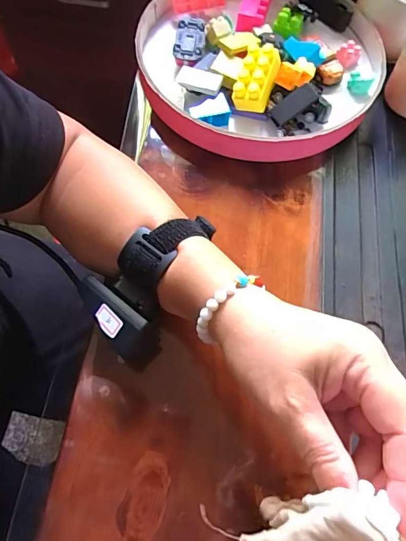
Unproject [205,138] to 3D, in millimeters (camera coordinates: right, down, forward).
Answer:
(3, -129, 380)

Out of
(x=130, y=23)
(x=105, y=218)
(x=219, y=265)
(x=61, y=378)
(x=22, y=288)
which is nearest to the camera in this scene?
(x=219, y=265)

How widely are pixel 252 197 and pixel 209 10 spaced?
0.245 m

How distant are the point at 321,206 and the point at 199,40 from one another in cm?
22.3

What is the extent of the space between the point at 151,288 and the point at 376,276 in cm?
21.7

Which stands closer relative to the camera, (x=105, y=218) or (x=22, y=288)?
(x=105, y=218)

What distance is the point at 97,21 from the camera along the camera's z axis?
69.0 centimetres

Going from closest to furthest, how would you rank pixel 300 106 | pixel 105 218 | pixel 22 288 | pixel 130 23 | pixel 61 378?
pixel 105 218 → pixel 300 106 → pixel 22 288 → pixel 61 378 → pixel 130 23

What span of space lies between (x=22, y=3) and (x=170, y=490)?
32.07 inches

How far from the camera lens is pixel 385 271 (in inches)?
14.95

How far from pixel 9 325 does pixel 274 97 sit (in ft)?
1.291

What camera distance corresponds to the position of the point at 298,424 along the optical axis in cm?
21.1

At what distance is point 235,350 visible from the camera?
234mm

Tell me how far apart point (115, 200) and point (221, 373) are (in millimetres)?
160

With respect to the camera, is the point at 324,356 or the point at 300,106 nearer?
the point at 324,356

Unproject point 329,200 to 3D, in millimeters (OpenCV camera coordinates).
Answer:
(124, -69, 390)

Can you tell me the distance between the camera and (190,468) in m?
0.299

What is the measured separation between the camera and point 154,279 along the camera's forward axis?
27.8cm

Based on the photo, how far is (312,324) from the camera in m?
0.228

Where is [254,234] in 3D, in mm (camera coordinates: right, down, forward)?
(48, -34, 367)

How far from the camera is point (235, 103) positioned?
15.07 inches

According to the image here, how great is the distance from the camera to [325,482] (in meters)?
0.205
